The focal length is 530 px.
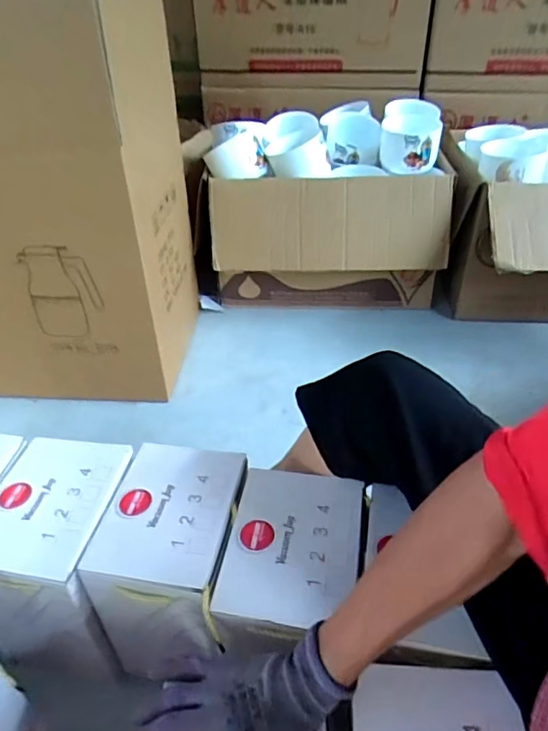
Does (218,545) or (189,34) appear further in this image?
(189,34)

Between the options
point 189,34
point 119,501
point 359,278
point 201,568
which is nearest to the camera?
point 201,568

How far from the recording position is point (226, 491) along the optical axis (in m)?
0.641

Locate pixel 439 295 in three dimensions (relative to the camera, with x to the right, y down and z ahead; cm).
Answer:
(44.6, -18.9, 142.1)

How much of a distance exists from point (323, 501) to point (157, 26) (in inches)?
37.34

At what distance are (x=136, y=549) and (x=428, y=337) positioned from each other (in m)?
1.006

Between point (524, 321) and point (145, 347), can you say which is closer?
point (145, 347)

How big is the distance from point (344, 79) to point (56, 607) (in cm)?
164.1

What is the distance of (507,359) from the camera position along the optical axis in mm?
1276

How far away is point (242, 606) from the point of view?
1.745 feet

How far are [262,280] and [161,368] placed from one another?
39.4 cm

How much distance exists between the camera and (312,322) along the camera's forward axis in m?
1.408

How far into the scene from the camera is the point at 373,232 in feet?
4.069

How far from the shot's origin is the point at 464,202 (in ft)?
3.966

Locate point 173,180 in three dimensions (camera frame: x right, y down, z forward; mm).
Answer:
(-224, -413, 1177)

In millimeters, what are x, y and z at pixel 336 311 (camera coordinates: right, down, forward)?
(173, -149, 1446)

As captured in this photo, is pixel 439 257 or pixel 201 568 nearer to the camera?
pixel 201 568

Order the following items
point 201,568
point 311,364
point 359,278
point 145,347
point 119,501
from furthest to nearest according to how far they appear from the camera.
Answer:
point 359,278, point 311,364, point 145,347, point 119,501, point 201,568

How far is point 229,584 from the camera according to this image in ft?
1.803

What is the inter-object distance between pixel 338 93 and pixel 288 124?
1.514 ft

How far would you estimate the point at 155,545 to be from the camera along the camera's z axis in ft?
1.920

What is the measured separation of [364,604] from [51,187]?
1.048 metres

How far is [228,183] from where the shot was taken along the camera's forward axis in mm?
1259
